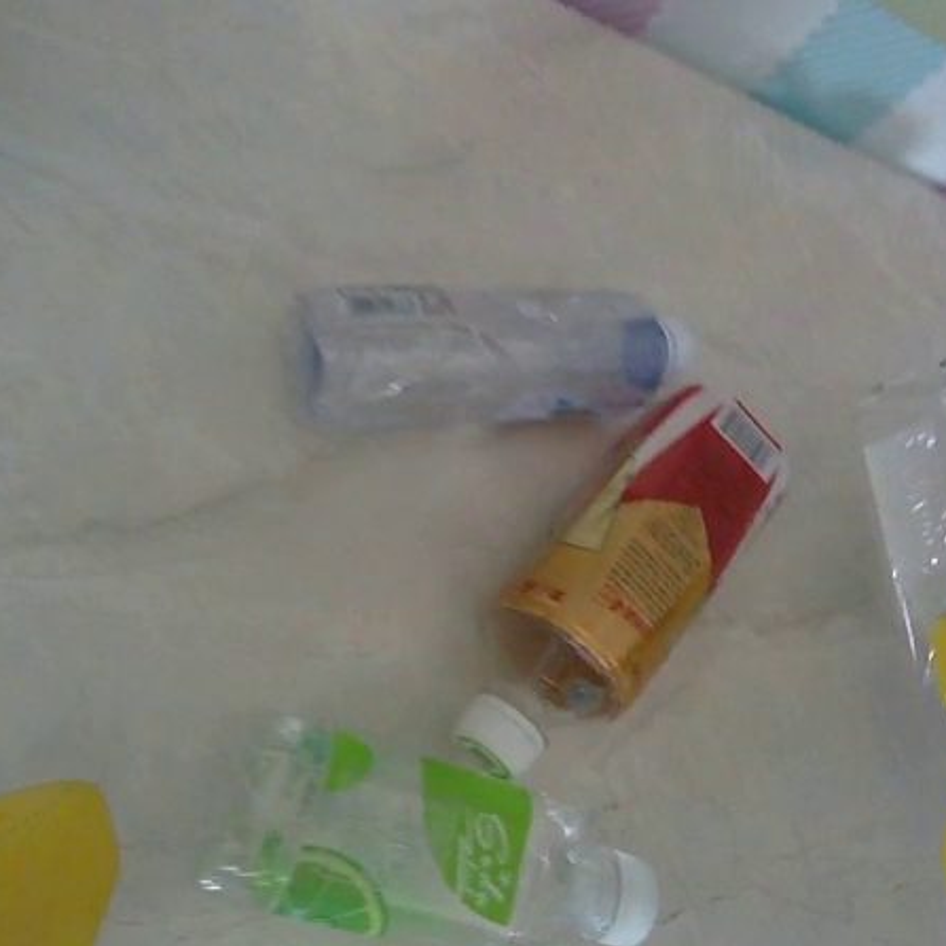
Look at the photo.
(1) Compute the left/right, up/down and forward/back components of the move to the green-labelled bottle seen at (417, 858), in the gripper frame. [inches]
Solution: left: 1.3 in, down: 5.3 in, forward: 4.4 in
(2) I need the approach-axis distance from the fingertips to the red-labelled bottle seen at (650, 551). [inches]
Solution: 8.2 in
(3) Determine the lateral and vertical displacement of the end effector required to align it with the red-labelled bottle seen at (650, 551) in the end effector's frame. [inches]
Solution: right: 1.9 in, down: 3.1 in
